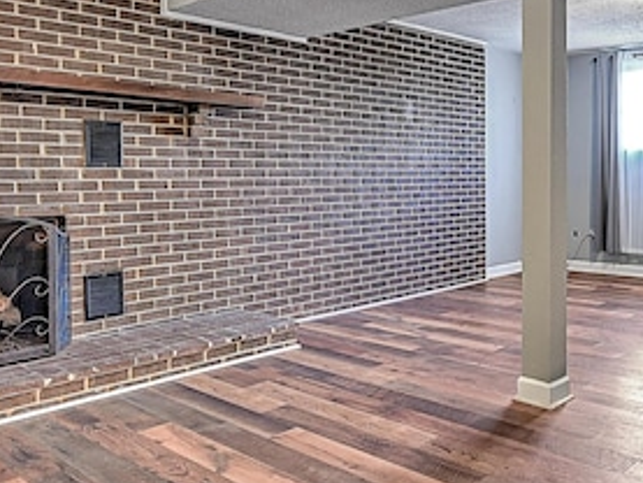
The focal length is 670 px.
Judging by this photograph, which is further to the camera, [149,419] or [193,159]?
[193,159]

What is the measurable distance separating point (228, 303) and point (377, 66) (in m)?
2.17

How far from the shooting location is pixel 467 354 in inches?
154

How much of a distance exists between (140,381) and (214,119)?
1.70 meters

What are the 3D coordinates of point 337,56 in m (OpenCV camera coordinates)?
(0.14, -1.40, 5.06)

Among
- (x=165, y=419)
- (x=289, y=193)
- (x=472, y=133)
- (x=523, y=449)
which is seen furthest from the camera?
(x=472, y=133)

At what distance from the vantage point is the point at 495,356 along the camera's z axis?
151 inches

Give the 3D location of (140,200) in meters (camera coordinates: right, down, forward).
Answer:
(-1.01, -0.26, 4.24)

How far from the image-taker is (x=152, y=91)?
12.8ft

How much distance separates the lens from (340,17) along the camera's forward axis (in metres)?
4.17

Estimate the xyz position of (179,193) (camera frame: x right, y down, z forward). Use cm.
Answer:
(-83, -31, 439)

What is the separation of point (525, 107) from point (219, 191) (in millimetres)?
2268

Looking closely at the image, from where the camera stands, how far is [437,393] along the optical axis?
3286 mm

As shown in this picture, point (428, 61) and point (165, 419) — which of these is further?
point (428, 61)

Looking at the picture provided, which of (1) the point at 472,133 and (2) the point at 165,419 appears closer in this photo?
(2) the point at 165,419

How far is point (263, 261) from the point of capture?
4810 mm

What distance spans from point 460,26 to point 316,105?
157 centimetres

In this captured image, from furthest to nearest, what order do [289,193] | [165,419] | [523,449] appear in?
[289,193], [165,419], [523,449]

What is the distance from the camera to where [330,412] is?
3.14 metres

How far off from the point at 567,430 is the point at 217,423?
4.89ft

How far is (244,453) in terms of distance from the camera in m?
2.76

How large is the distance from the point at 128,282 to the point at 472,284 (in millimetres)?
3188

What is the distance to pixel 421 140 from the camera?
571 cm
